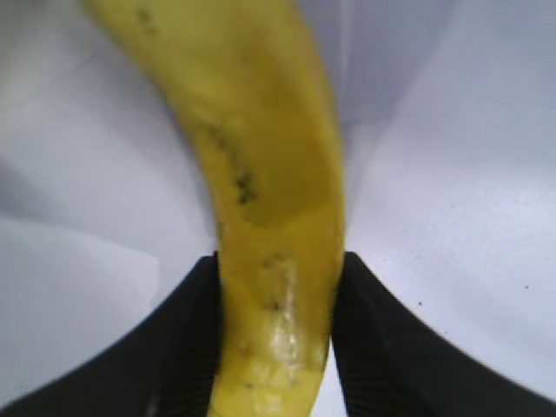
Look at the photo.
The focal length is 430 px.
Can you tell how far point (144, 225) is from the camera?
13.8 centimetres
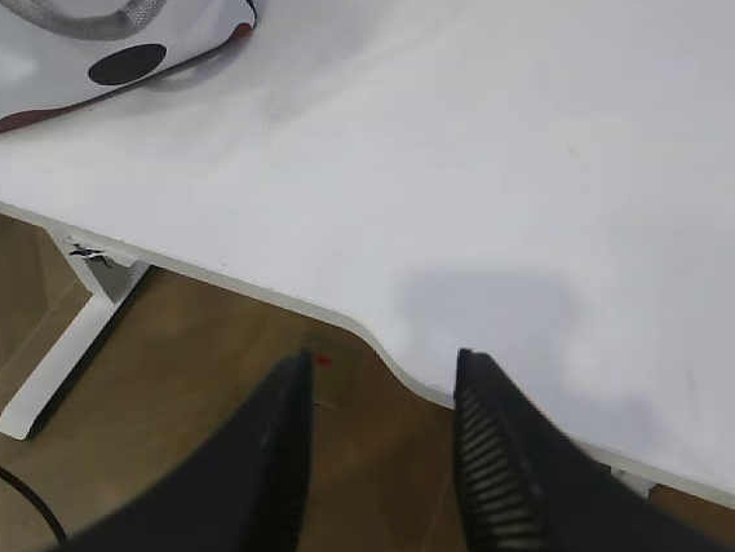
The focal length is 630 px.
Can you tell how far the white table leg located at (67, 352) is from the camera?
130.4 centimetres
